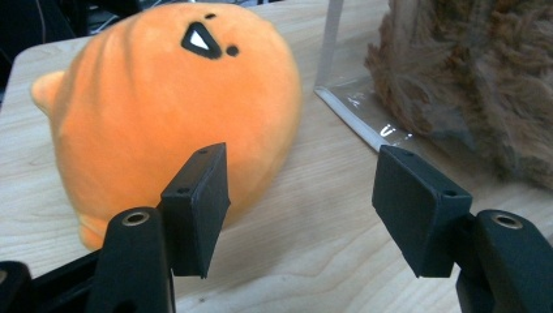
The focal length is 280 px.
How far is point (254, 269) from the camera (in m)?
0.171
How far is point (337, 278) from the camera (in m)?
0.167
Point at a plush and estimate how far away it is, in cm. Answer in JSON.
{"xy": [157, 98], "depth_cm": 12.2}
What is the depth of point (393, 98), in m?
0.224
